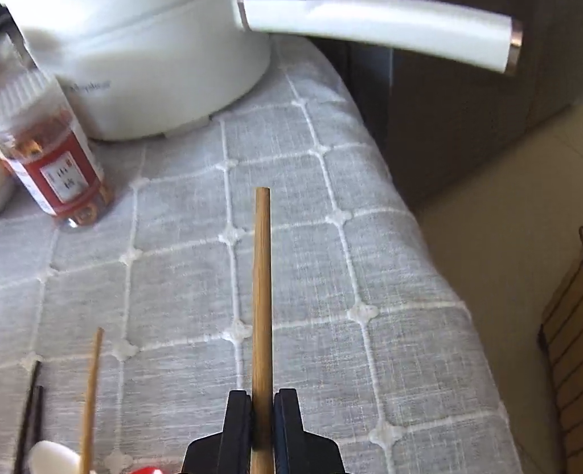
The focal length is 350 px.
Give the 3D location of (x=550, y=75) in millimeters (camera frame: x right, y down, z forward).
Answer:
(536, -349, 701)

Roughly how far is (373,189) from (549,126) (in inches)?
32.13

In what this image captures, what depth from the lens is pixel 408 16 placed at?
259 mm

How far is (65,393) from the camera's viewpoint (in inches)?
8.66

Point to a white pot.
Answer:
[147,52]

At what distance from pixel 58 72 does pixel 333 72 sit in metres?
0.275

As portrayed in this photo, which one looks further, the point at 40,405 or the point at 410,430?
the point at 40,405

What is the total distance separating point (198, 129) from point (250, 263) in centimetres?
15.8

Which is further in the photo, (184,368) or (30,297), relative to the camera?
(30,297)

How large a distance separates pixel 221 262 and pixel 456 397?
0.548 ft

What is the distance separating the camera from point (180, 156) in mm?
341

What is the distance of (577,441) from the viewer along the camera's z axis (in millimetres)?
359

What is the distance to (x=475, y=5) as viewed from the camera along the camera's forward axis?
1.427 feet

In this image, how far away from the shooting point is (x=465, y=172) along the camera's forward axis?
26.92 inches

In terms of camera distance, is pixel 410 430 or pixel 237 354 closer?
pixel 410 430

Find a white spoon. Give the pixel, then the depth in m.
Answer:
(61, 468), 0.182 m

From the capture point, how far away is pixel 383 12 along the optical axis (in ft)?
0.869

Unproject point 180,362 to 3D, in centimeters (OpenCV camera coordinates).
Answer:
(-6.5, 7.2, 22.9)

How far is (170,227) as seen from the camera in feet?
0.963
